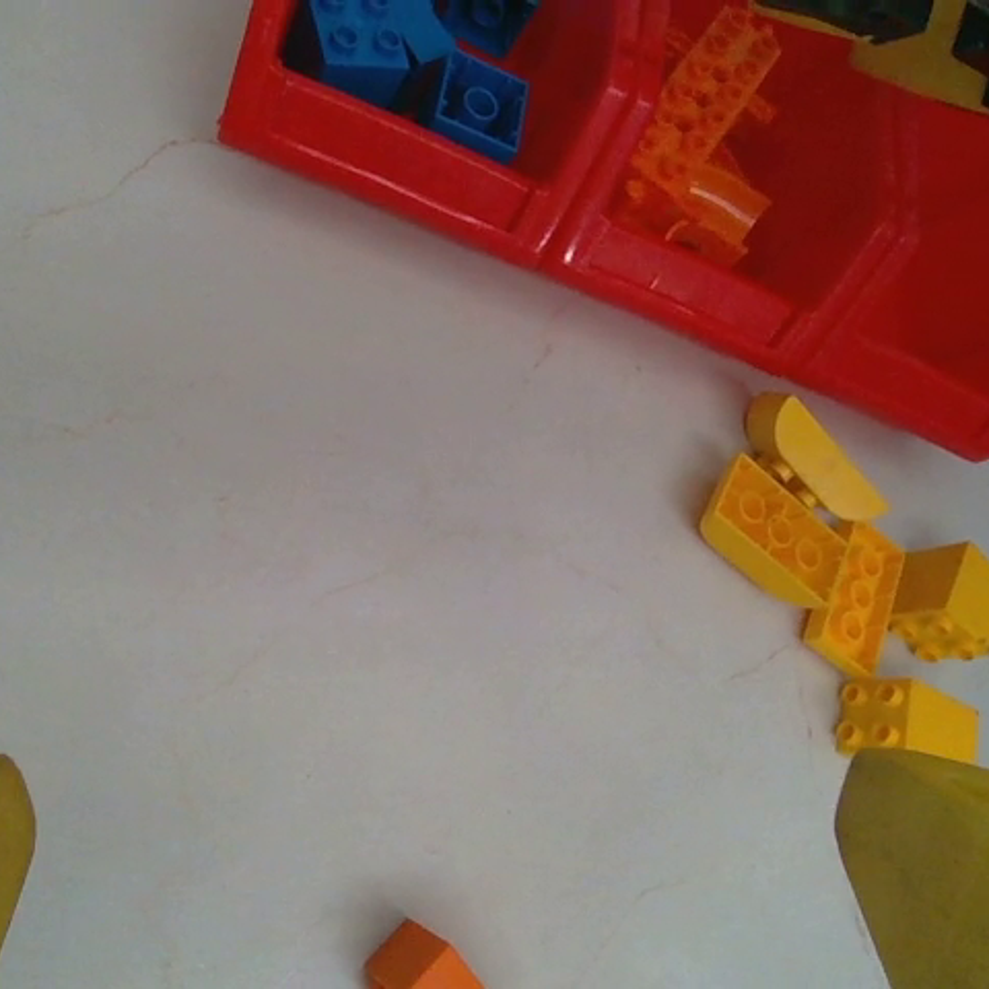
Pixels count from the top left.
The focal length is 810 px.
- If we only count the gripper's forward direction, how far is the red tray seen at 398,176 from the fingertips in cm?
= 22.5
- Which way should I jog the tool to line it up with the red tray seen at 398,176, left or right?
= left
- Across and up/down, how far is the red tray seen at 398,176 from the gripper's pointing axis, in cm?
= 1.0 to the left and 5.0 up
